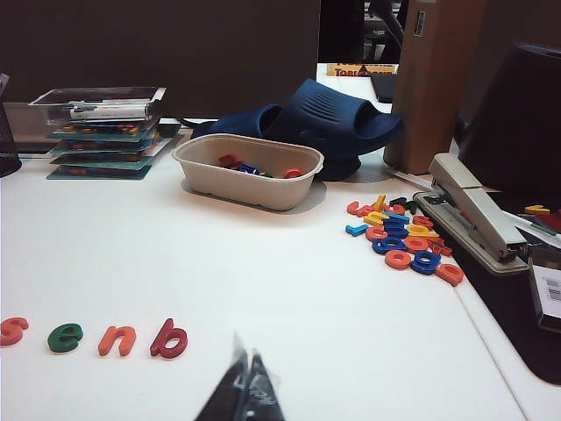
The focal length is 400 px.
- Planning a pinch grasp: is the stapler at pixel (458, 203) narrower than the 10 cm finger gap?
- yes
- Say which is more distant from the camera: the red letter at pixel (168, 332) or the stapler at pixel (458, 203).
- the stapler
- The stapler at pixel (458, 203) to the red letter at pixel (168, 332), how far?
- 31.3 cm
